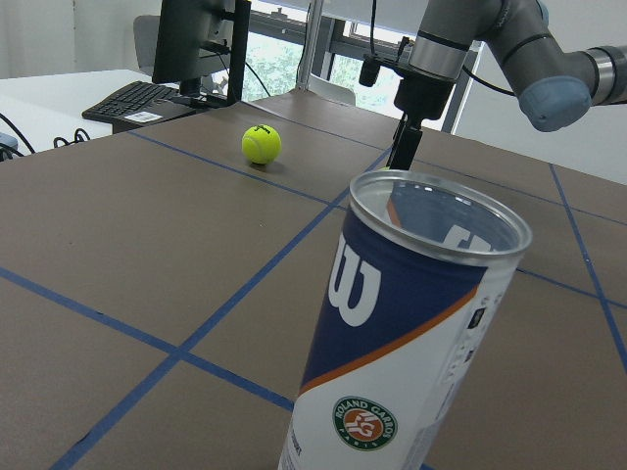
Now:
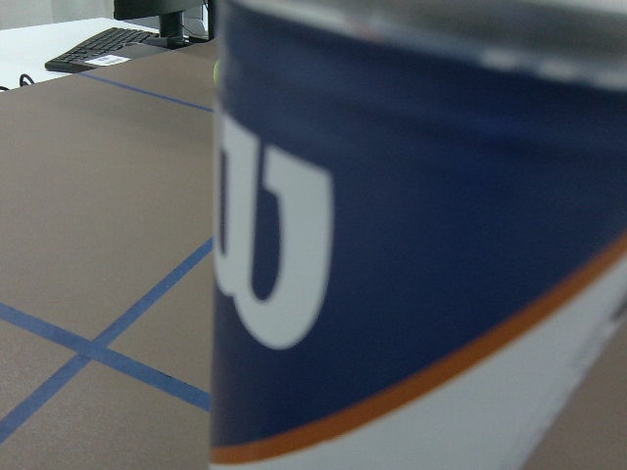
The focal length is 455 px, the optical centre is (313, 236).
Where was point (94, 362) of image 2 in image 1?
[182, 361]
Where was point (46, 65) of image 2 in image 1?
[83, 114]
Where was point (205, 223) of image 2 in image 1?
[245, 267]
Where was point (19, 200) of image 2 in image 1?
[104, 240]
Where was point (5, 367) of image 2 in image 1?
[123, 361]
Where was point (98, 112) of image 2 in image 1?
[150, 168]
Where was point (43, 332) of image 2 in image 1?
[143, 339]
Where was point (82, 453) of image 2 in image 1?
[185, 418]
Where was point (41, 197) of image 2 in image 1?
[121, 239]
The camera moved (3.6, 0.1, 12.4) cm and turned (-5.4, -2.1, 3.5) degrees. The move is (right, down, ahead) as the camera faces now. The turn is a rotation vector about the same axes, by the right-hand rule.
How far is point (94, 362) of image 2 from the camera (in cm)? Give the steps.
Match in image 1: (182, 361)
Lens distortion: small
Corrected for the turn = (182, 361) rotated by (5.4, 2.1, -3.5) degrees = (209, 322)
Disparity in x = 209 − 94 = 115 px
Pixels from centre = 209 − 313 = -104 px
Depth = (focal length × move right − pixels from centre × move ahead) ÷ disparity = (455 × 3.6 − (-104) × 12.4) ÷ 115 = (1638 − (-1289.6)) ÷ 115 = 2927.6 ÷ 115 = 25.5 cm
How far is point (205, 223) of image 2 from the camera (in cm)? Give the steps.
Match in image 1: (245, 267)
Lens distortion: small
Corrected for the turn = (245, 267) rotated by (5.4, 2.1, -3.5) degrees = (263, 228)
Disparity in x = 263 − 205 = 58 px
Pixels from centre = 263 − 313 = -50 px
Depth = (focal length × move right − pixels from centre × move ahead) ÷ disparity = (455 × 3.6 − (-50) × 12.4) ÷ 58 = (1638 − (-620)) ÷ 58 = 2258 ÷ 58 = 38.9 cm
